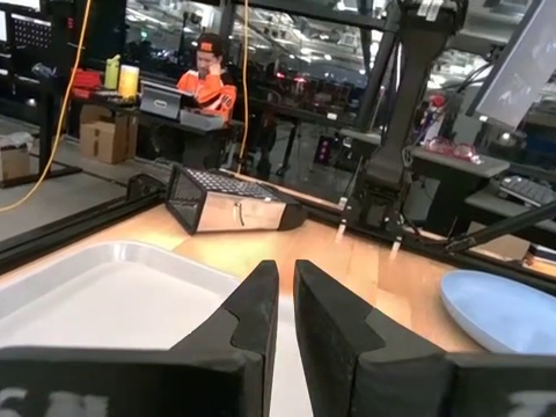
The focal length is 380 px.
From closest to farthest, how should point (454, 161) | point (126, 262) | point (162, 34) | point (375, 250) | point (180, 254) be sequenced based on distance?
1. point (126, 262)
2. point (180, 254)
3. point (375, 250)
4. point (454, 161)
5. point (162, 34)

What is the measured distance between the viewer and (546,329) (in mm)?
576

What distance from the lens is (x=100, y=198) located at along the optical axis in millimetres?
2609

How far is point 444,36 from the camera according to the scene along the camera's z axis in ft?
1.912

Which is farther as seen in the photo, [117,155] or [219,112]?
[117,155]

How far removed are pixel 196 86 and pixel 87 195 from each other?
115.2 centimetres

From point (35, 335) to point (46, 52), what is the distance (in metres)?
2.200

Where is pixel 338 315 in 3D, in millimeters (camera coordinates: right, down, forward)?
(11, 20, 72)

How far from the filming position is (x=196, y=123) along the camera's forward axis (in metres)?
2.052

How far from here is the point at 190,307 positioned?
39.3cm

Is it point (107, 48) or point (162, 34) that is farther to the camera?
point (162, 34)

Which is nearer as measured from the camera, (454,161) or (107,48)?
(454,161)

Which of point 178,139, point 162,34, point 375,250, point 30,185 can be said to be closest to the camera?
point 375,250

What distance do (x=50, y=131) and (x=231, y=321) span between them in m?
2.791

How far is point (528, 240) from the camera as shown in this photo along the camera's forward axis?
0.970 metres

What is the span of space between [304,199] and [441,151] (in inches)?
24.68

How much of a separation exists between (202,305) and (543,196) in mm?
1113

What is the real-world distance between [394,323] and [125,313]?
0.341 m

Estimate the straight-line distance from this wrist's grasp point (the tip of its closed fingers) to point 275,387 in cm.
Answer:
24.7

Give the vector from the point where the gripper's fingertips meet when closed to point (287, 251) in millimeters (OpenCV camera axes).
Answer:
(13, 49, 490)

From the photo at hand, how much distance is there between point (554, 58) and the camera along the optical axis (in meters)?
1.252

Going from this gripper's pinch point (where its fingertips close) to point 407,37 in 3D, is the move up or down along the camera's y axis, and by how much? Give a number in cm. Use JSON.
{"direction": "up", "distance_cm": 29.0}

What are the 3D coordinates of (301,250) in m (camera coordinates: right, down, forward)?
(0.037, 0.069, 0.619)

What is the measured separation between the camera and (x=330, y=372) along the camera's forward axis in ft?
0.234

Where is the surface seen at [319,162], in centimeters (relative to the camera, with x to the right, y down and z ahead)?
(37.7, -43.0, 357.1)

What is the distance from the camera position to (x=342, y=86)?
3.335 m

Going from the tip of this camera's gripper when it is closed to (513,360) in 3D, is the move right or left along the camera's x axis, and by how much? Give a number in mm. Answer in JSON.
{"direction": "right", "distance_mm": 20}
